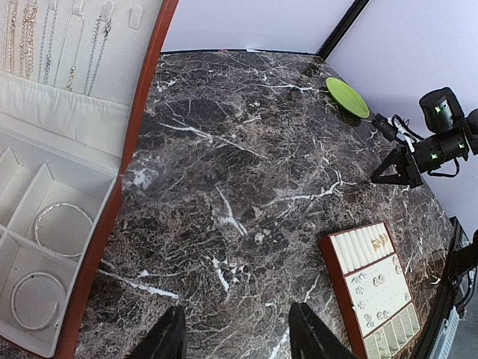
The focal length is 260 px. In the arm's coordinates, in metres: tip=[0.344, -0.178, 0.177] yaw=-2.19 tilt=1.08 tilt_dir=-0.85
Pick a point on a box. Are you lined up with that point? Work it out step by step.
Box: at (78, 59)
Going straight down, the gripper lands at: (172, 327)
Gap right in the picture: about -0.128 m
Gap up in the picture: about 0.168 m
Picture right, in the arm's axes = (cos(yaw), sin(yaw)) = (cos(-2.19), sin(-2.19)) = (-0.580, -0.814)
Picture up, in the arm's axes = (-sin(yaw), cos(yaw)) = (0.814, -0.580)
Move = gap right * picture right + gap up * picture up = -0.128 * (-0.580, -0.814) + 0.168 * (0.814, -0.580) = (0.211, 0.007) m
New position = tip + move = (0.344, -0.178) + (0.211, 0.007) = (0.555, -0.171) m
Distance to move = sqrt(0.211^2 + 0.007^2) = 0.211 m
Lined up (within 0.02 m)? 0.211 >= 0.02, so no
